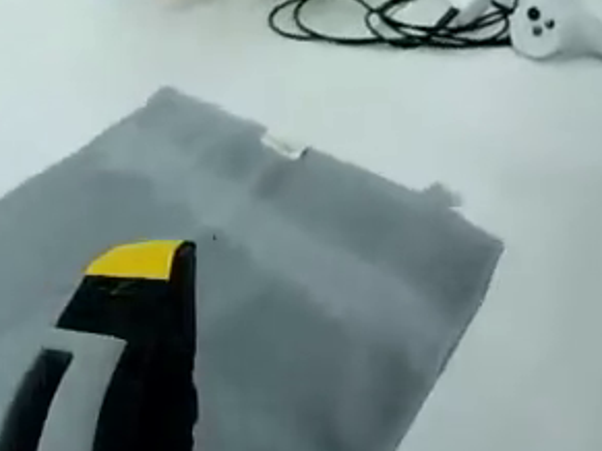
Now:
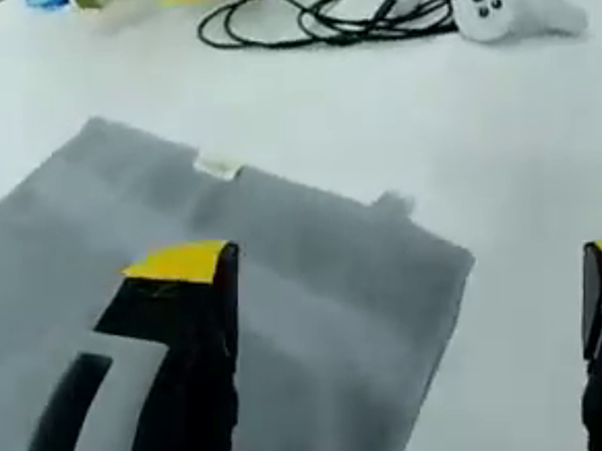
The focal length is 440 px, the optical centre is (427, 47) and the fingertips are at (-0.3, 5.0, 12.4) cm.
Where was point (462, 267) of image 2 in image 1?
[494, 254]
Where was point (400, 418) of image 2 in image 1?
[421, 381]
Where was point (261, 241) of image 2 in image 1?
[318, 214]
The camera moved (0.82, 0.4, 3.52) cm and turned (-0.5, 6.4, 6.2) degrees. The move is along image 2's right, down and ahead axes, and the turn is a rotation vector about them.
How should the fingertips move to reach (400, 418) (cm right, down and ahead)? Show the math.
Same point in image 1: (421, 381)
Lens distortion: too large to triangulate
Estimated depth ≈ 13.6 cm
Right of the camera ≈ -1.2 cm
Down from the camera ≈ 15.8 cm
From the fingertips = (right, down, depth) - fingertips = (-1.2, 15.8, 13.6) - (-0.3, 5.0, 12.4) = (-0.9, 10.8, 1.2) cm
Between the fingers? no
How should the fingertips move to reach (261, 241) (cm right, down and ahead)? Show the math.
Same point in image 1: (318, 214)
Lens distortion: too large to triangulate
Estimated depth ≈ 22.2 cm
Right of the camera ≈ -9.5 cm
Down from the camera ≈ 11.1 cm
From the fingertips = (right, down, depth) - fingertips = (-9.5, 11.1, 22.2) - (-0.3, 5.0, 12.4) = (-9.2, 6.1, 9.8) cm
Between the fingers? no
